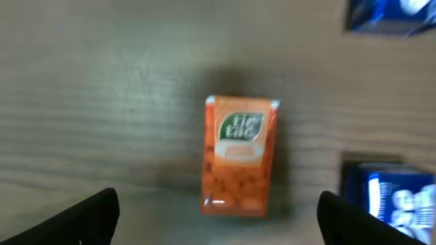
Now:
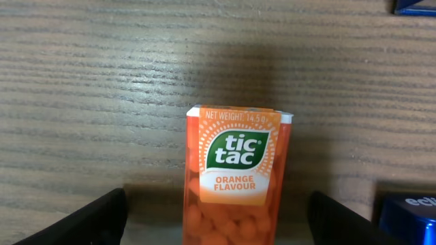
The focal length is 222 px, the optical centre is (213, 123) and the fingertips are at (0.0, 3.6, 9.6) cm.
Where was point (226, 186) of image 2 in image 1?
[233, 153]
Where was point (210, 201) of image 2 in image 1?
[222, 164]
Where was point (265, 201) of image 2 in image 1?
[261, 164]
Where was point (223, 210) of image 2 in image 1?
[232, 171]
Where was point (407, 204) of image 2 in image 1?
[361, 166]
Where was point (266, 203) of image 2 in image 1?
[262, 166]
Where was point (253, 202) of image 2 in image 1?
[253, 165]
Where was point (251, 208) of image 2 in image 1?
[251, 169]
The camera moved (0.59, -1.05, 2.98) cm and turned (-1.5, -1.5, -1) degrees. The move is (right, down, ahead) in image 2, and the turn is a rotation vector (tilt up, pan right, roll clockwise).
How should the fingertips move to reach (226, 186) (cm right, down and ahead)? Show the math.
In image 1: (233, 153)
Lens distortion: small
With the camera's turn undone = (233, 153) rotated by (1.5, 1.5, 1) degrees = (238, 148)
Parallax in y = 148 - 186 = -38 px
Pixels from centre = 148 - 123 = 25 px
Depth = (focal length · move down - pixels from centre · move ahead) / parallax = (222 · (-1.05) - 25 · 2.98) / (-38) = (-233.1 - 74.5) / (-38) = -307.6 / (-38) = 8.1 cm
Right of the camera = (x - centre x) · depth / focal length = (226 - 213) · 8.1 / 222 = 0.5 cm
Down from the camera = (y - centre y) · depth / focal length = (186 - 123) · 8.1 / 222 = 2.3 cm
From the fingertips = (right, down, depth) - fingertips = (0.5, 2.3, 8.1) - (0.0, 3.6, 9.6) = (0.5, -1.3, -1.5) cm
Between the fingers? maybe
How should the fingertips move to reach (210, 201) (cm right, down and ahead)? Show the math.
In image 1: (222, 164)
Lens distortion: small
With the camera's turn undone = (222, 164) rotated by (1.5, 1.5, 1) degrees = (227, 158)
Parallax in y = 158 - 201 = -43 px
Pixels from centre = 158 - 123 = 35 px
Depth = (focal length · move down - pixels from centre · move ahead) / parallax = (222 · (-1.05) - 35 · 2.98) / (-43) = (-233.1 - 104.3) / (-43) = -337.4 / (-43) = 7.8 cm
Right of the camera = (x - centre x) · depth / focal length = (210 - 213) · 7.8 / 222 = -0.1 cm
Down from the camera = (y - centre y) · depth / focal length = (201 - 123) · 7.8 / 222 = 2.7 cm
From the fingertips = (right, down, depth) - fingertips = (-0.1, 2.7, 7.8) - (0.0, 3.6, 9.6) = (-0.1, -0.9, -1.8) cm
Between the fingers? maybe
